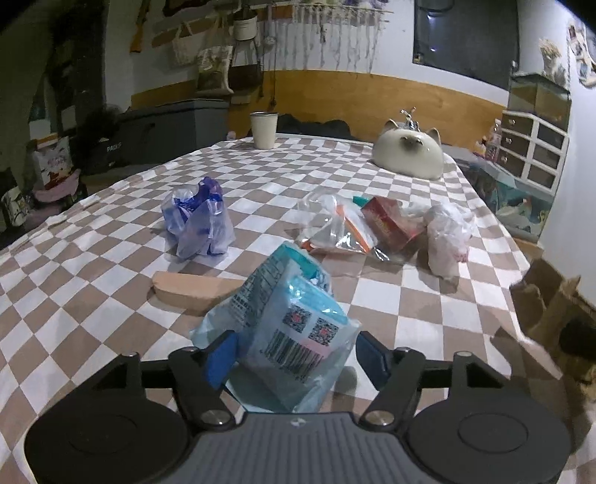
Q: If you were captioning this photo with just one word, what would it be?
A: Clutter
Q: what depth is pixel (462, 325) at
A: Approx. 0.192 metres
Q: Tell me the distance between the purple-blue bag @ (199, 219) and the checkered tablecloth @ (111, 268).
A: Approx. 0.112 metres
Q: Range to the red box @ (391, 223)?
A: Approx. 0.251 metres
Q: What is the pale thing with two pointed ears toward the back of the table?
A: It looks like a rounded white pot or container shaped like a cat's head.
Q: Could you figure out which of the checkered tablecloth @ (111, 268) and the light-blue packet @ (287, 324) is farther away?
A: The checkered tablecloth
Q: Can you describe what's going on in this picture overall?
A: A black gripper is reaching over a table covered in a brown and white checked cloth, with a light blue plastic packet right in front of it. Crumpled plastic bags and wrappers, a cup and a pale pot with ears are scattered farther back. Behind the table are a wall with hanging bags and a small white set of drawers.
